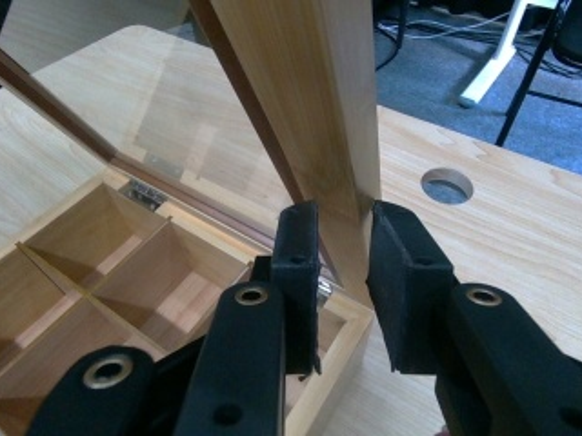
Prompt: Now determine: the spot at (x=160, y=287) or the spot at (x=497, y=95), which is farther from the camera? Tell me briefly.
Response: Probably the spot at (x=497, y=95).

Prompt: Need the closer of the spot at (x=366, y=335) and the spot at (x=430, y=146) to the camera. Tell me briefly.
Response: The spot at (x=366, y=335), I think.

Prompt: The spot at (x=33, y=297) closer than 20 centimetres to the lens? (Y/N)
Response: N

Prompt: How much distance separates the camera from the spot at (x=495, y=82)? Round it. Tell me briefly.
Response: I'd estimate 154 centimetres.

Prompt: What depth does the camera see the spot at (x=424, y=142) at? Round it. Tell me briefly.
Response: I'd say 42 centimetres.

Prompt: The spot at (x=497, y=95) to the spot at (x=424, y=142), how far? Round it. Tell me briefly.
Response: Close to 130 centimetres.

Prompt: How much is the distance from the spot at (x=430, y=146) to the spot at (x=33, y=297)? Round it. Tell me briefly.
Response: It's about 38 centimetres.

